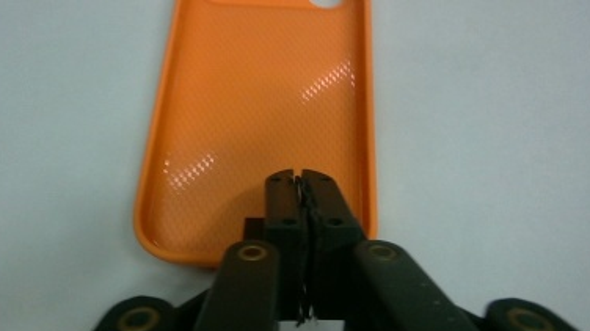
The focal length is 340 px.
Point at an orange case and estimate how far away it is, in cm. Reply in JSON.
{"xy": [265, 98], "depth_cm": 12.9}
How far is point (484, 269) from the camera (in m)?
0.110
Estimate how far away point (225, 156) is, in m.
0.121
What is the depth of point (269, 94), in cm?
12.9
